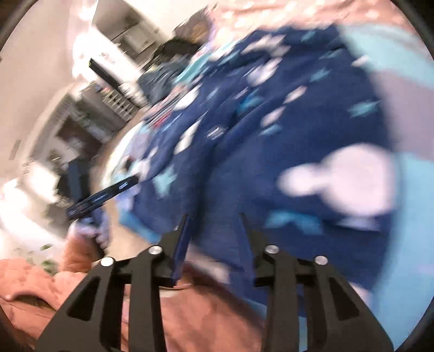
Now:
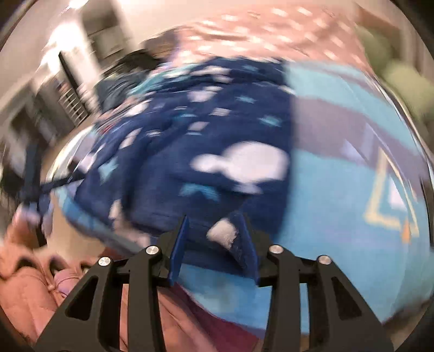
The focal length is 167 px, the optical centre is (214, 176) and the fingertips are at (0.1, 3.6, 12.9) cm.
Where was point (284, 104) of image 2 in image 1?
[365, 82]
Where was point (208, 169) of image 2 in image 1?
[303, 190]
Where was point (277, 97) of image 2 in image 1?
[353, 73]
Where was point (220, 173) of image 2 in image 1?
[320, 197]
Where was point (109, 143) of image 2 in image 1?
[162, 146]
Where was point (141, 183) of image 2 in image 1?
[212, 203]
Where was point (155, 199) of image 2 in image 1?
[233, 229]
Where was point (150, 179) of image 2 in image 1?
[224, 199]
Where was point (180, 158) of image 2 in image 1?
[262, 171]
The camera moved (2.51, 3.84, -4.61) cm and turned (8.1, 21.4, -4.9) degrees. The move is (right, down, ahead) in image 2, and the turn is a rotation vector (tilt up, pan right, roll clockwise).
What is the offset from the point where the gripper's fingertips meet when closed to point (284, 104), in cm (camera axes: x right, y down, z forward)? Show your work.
Match in image 1: (365, 82)
Lens distortion: too large to triangulate
Estimated depth ≈ 24.2 cm
Right of the camera ≈ 11.6 cm
Down from the camera ≈ -12.0 cm
Offset = (right, down, depth) − fingertips = (11.6, -12.0, 24.2) − (0.1, 3.6, 12.9) = (11.5, -15.6, 11.3) cm
Would the fingertips close on that exact spot? no
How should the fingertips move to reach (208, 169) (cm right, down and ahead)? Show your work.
Match in image 1: (303, 190)
Lens distortion: significant, but it mostly cancels in the depth
Without the rotation = (303, 190) rotated by (-8.1, -21.4, 4.9) degrees = (232, 216)
Shift in y = 216 − 169 = 47 px
Pixels from centre = 216 − 176 = 40 px
Depth = (focal length × move down − pixels from centre × move ahead) ÷ shift = (167 × 3.84 − 40 × (-4.61)) ÷ 47 = (641.28 − (-184.4)) ÷ 47 = 825.68 ÷ 47 = 17.6 cm
Right of the camera = (x − centre x) × depth ÷ focal length = (208 − 214) × 17.6 ÷ 167 = -0.6 cm
Down from the camera = (y − centre y) × depth ÷ focal length = (169 − 176) × 17.6 ÷ 167 = -0.7 cm
Offset = (right, down, depth) − fingertips = (-0.6, -0.7, 17.6) − (0.1, 3.6, 12.9) = (-0.7, -4.3, 4.7) cm
Would the fingertips close on that exact spot? no
